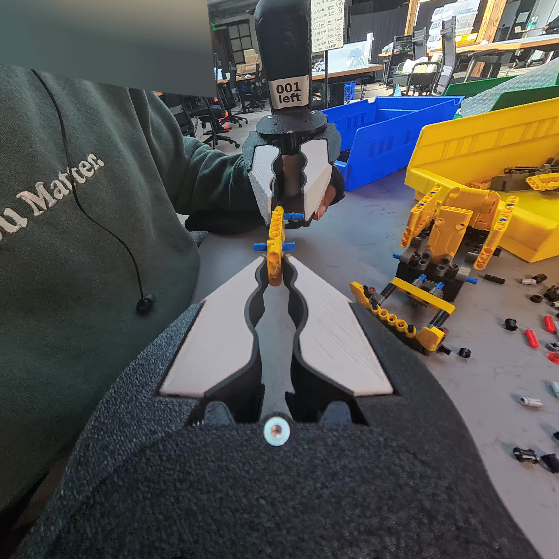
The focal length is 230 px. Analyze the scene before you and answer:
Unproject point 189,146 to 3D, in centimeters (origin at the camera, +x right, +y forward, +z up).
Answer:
(-14.5, 37.6, 21.4)

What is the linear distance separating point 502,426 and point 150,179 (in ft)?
1.25

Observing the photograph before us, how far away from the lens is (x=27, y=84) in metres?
0.17

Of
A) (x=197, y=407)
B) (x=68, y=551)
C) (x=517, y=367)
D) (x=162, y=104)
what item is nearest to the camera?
(x=68, y=551)

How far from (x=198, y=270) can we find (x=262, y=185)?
0.547 ft

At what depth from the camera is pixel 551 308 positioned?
0.21 meters

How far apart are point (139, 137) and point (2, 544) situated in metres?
0.33

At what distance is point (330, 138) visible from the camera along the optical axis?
22.3 centimetres

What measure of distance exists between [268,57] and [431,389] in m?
0.27

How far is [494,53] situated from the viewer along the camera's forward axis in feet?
7.70

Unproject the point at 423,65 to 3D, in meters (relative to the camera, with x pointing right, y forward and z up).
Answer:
(1.124, 1.834, 1.674)

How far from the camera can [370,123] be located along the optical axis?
60.6 centimetres

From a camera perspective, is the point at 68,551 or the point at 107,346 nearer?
the point at 68,551

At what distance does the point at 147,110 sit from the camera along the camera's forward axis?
0.29 meters

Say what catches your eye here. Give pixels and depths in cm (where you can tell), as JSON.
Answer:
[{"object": "black cord", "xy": [129, 248]}, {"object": "blue bin", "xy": [393, 133], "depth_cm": 40.5}, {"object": "yellow bin", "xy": [484, 157], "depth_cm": 37.2}]

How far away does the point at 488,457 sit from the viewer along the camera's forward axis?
0.462ft

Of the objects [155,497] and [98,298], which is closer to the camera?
[155,497]

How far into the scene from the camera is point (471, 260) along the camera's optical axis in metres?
0.21
